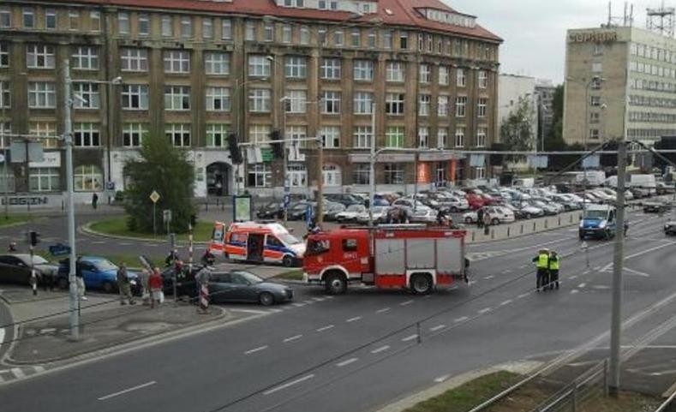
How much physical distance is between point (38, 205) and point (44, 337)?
162 feet

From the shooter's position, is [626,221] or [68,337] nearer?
[68,337]

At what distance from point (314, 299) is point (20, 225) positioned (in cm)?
3241

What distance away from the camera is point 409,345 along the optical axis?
2267 cm

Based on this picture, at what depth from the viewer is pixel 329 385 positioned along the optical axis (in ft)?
61.0

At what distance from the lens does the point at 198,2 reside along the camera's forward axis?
75125 mm

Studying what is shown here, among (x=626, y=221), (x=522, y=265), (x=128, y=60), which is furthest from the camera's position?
(x=128, y=60)

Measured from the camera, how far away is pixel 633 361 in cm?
2070

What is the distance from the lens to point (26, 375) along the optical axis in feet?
66.6

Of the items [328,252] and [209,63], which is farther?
[209,63]

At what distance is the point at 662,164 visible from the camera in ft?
83.8

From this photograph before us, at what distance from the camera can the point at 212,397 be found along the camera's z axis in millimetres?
17516

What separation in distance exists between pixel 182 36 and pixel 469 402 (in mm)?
63379

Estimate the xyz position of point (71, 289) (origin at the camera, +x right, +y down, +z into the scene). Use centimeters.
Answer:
(-792, 247, 2488)

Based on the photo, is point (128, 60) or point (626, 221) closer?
point (626, 221)

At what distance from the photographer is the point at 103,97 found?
73312 millimetres

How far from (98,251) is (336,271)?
16.8 metres

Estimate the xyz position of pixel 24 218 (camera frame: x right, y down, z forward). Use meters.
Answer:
(-22.57, 0.93, 60.22)

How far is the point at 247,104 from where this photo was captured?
78.1 meters

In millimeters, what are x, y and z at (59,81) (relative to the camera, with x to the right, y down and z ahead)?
(-23819, -10627, 71562)

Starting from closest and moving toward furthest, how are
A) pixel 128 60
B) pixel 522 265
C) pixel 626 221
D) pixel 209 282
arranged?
1. pixel 209 282
2. pixel 522 265
3. pixel 626 221
4. pixel 128 60

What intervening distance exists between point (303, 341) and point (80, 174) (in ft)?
181

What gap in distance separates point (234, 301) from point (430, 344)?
31.7 ft
